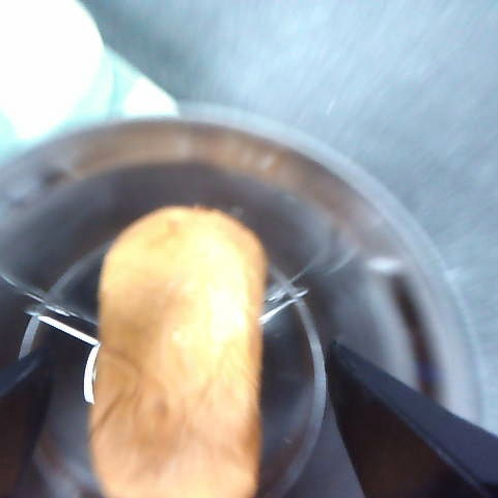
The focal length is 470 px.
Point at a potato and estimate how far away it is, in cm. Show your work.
Position in the image: (175, 414)
Edges: (100, 350), (261, 356)
Span in pixels = sqrt((261 - 100)**2 + (356 - 350)**2) = 161 px
Real span ~ 4.4 cm
Depth = focal length * real span / span in pixels = 470 * 4.4 / 161 = 12.8 cm
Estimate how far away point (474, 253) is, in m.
0.26
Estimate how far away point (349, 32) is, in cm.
27.2
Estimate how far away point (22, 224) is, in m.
0.14
